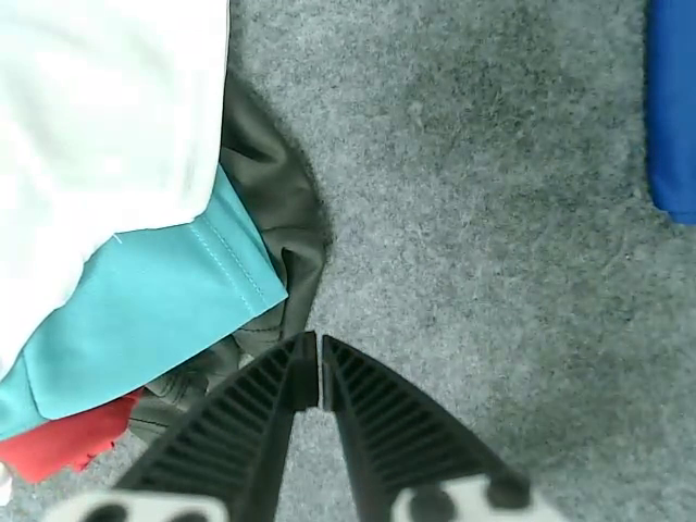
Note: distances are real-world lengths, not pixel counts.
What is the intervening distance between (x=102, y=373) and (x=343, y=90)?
0.158m

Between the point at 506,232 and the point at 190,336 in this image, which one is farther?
the point at 506,232

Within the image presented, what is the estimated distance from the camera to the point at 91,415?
0.625ft

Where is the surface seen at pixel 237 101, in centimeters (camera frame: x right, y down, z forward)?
(-4.9, -7.2, 22.1)

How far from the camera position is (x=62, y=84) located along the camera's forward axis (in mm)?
183

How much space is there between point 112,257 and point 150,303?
0.022 m

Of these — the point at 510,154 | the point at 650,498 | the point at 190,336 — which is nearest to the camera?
the point at 190,336

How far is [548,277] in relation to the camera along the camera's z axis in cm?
23.8

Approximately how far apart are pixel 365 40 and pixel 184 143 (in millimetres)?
96

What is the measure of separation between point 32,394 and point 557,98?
246 mm

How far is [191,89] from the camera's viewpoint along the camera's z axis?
0.673 ft

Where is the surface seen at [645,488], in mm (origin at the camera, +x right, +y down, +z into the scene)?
(154, 117, 253)

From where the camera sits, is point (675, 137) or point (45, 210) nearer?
point (45, 210)

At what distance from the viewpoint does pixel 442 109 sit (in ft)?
0.750

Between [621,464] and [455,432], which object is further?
[621,464]

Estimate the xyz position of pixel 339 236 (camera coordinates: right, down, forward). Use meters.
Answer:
(-0.003, -0.013, 0.242)

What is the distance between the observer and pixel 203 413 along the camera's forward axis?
0.323ft

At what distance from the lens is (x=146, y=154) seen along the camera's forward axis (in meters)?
0.188

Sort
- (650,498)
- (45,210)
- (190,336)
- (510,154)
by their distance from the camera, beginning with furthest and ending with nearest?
(650,498) → (510,154) → (190,336) → (45,210)

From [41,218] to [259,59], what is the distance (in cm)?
12.0

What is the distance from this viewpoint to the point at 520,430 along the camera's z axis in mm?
252

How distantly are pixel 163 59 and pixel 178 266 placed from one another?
0.088 m

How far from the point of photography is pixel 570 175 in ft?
0.753
